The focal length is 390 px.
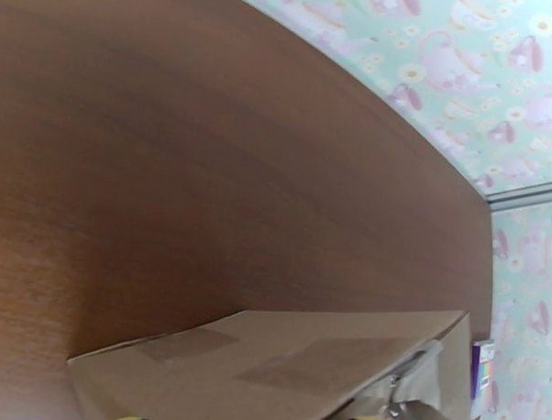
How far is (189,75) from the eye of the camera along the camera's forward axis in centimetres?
27.3

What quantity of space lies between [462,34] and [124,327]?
0.445 m

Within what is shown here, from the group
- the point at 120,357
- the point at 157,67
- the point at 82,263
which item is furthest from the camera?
the point at 157,67

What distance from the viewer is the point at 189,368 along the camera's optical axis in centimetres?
14.3

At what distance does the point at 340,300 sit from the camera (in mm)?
339

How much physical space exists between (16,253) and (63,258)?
0.029 meters

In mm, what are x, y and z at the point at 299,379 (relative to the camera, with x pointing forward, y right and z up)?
(110, 8, -51)

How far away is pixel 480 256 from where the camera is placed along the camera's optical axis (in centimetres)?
61.6

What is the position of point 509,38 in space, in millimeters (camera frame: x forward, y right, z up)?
(354, 279, 208)

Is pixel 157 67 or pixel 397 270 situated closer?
pixel 157 67

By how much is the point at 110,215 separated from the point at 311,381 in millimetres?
164

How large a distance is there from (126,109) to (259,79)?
12.8 centimetres

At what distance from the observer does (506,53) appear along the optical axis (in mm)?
378

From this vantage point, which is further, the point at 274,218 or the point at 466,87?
the point at 466,87

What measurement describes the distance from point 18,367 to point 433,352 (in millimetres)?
204

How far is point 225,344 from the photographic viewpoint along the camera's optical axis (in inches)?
6.90

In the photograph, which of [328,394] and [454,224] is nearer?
[328,394]

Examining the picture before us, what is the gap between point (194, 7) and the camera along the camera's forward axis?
0.288 meters

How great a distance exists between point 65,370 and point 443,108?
552 mm

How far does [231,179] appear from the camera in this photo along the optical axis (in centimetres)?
28.3

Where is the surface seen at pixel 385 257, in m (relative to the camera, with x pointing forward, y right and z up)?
(0.399, 0.117, -0.049)

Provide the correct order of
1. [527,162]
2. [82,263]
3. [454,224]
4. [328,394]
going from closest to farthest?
[328,394] → [82,263] → [454,224] → [527,162]

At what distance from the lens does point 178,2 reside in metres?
0.278
